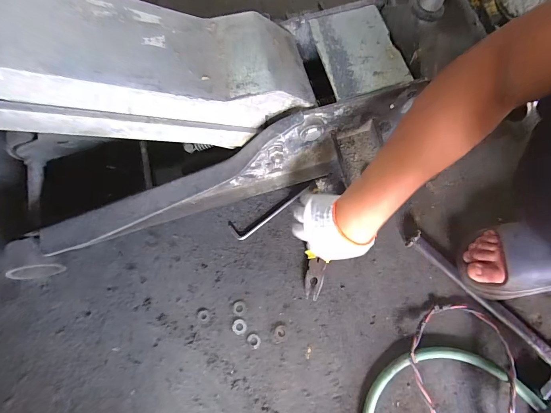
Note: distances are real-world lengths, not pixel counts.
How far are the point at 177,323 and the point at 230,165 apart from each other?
28.4 cm

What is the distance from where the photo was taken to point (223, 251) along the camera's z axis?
0.585 metres

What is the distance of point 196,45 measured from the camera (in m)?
0.428

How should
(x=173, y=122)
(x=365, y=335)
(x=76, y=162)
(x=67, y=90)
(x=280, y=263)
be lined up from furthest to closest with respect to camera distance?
(x=76, y=162), (x=280, y=263), (x=365, y=335), (x=173, y=122), (x=67, y=90)

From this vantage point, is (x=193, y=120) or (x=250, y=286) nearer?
(x=193, y=120)

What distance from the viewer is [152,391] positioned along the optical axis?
0.524 meters

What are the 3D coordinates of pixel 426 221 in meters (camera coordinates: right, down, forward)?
(0.277, 0.028, 0.547)

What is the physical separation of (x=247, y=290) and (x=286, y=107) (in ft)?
1.021

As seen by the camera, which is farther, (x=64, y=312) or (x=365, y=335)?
(x=64, y=312)

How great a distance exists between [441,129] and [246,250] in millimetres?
380

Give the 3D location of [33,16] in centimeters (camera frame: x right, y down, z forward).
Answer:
(-23.6, -18.8, 34.2)

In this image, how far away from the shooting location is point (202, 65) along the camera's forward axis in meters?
0.410

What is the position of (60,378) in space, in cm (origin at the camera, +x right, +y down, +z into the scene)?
(-33.9, 27.6, 54.9)

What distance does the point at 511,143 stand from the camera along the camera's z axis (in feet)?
1.794

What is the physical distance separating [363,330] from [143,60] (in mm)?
494

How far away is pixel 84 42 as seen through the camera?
355 millimetres

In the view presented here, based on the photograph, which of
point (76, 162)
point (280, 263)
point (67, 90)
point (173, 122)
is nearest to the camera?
point (67, 90)

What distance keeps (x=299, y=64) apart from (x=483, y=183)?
39.4cm

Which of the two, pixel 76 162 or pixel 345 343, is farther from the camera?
pixel 76 162

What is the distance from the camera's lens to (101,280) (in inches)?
23.46

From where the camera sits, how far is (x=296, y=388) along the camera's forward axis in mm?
498

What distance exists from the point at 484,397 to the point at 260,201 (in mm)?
493

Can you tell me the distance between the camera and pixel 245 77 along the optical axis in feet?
1.349
